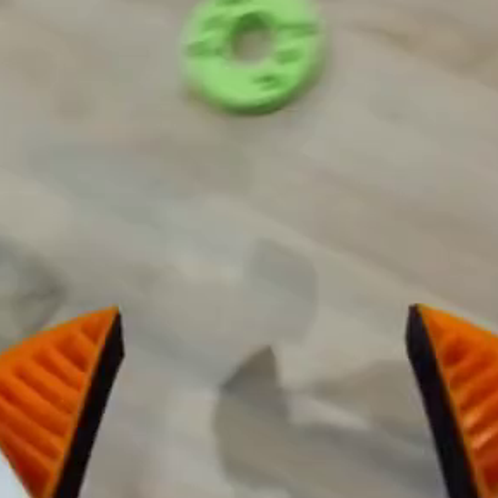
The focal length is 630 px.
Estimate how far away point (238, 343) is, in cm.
41.8
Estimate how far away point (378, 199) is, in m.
0.42
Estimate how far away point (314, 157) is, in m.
0.42
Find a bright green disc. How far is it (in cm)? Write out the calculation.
Pixel: (245, 87)
Endpoints: (185, 49), (321, 49)
Size in pixels = 321 - 185 = 136 px
Real size ≈ 9.0 cm
Depth = focal length · real size / size in pixels = 630 · 9.0 / 136 = 41.7 cm
